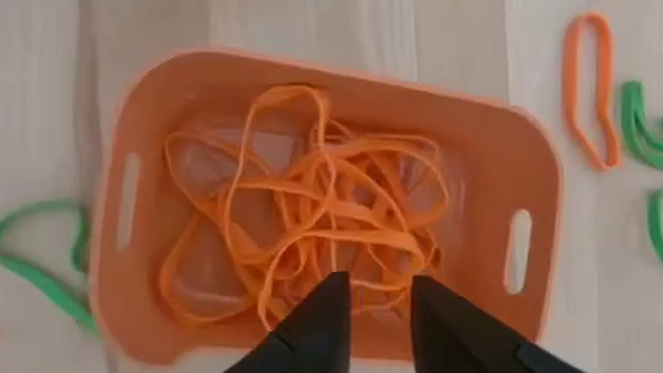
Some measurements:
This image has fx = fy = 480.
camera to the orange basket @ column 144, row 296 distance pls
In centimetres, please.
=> 17.1 centimetres
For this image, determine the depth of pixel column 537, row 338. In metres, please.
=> 0.171 metres
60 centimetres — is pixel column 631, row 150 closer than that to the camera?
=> Yes
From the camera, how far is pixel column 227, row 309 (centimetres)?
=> 19.6 centimetres
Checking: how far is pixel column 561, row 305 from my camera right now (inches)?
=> 9.4 inches
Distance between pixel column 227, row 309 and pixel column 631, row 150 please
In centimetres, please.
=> 21.7 centimetres
